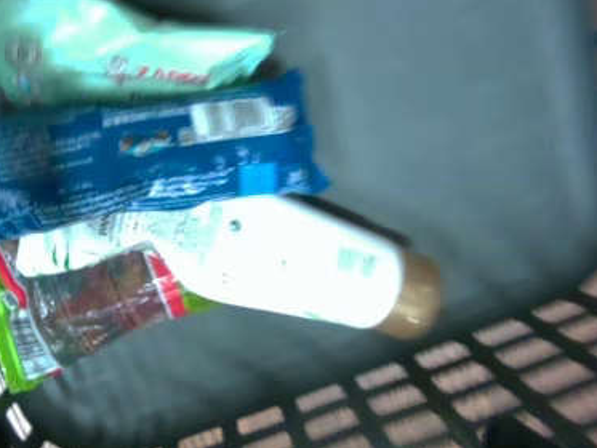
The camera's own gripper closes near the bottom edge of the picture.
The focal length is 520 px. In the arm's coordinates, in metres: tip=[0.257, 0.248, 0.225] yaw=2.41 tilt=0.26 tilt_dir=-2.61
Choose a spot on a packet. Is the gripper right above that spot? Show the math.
Packet: at (31, 172)
Going straight down, the gripper lands at: (208, 261)
Offset right in the picture ~ -0.075 m
Offset up in the picture ~ 0.043 m
Picture right, in the arm's axes = (cos(yaw), sin(yaw)) = (cos(2.41), sin(2.41)) = (-0.744, 0.668)
Picture up, in the arm's axes = (-sin(yaw), cos(yaw)) = (-0.668, -0.744)
Move = offset right * picture right + offset up * picture up = -0.075 * (-0.744, 0.668) + 0.043 * (-0.668, -0.744) = (0.027, -0.082) m
Target = tip + move = (0.257, 0.248) + (0.027, -0.082) = (0.284, 0.166) m
Distance to move = sqrt(0.027**2 + (-0.082)**2) = 0.086 m
Lined up (within 0.02 m)? 0.086 >= 0.02, so no
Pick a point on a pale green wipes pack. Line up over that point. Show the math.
Pale green wipes pack: at (66, 48)
Going straight down, the gripper lands at: (208, 261)
Offset right in the picture ~ -0.059 m
Offset up in the picture ~ 0.092 m
Picture right, in the arm's axes = (cos(yaw), sin(yaw)) = (cos(2.41), sin(2.41)) = (-0.744, 0.668)
Picture up, in the arm's axes = (-sin(yaw), cos(yaw)) = (-0.668, -0.744)
Move = offset right * picture right + offset up * picture up = -0.059 * (-0.744, 0.668) + 0.092 * (-0.668, -0.744) = (-0.018, -0.108) m
Target = tip + move = (0.257, 0.248) + (-0.018, -0.108) = (0.239, 0.140) m
Distance to move = sqrt((-0.018)**2 + (-0.108)**2) = 0.109 m
Lined up already (within 0.02 m)? 0.109 >= 0.02, so no
